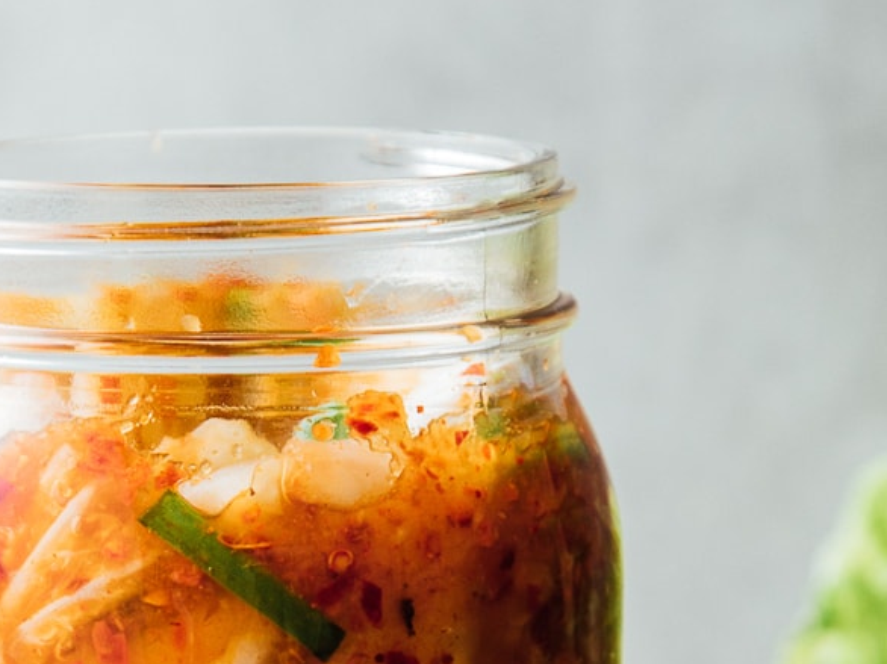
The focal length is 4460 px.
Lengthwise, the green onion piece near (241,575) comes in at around 0.028m.
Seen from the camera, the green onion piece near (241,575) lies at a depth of 0.529m.
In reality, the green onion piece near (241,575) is 0.005m wide.
